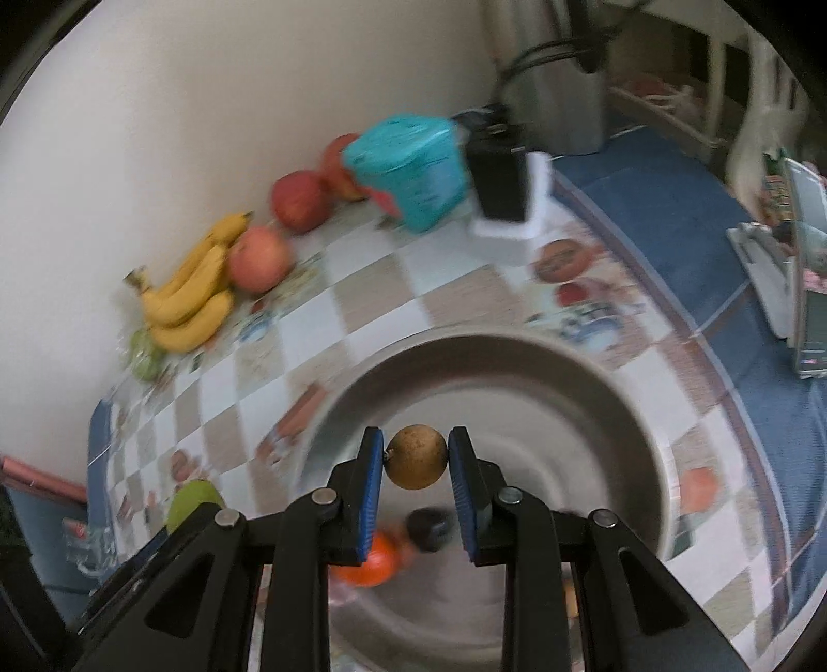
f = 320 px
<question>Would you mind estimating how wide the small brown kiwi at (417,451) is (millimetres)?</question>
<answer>Close to 24mm.</answer>
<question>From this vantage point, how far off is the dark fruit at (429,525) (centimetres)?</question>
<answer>Approximately 16.3cm.</answer>
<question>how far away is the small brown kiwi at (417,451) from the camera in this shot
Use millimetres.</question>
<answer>Close to 117mm.</answer>
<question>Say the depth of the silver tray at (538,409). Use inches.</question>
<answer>It's about 7.3in away.</answer>
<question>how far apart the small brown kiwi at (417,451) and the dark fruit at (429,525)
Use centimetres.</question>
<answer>I get 7.7cm.</answer>
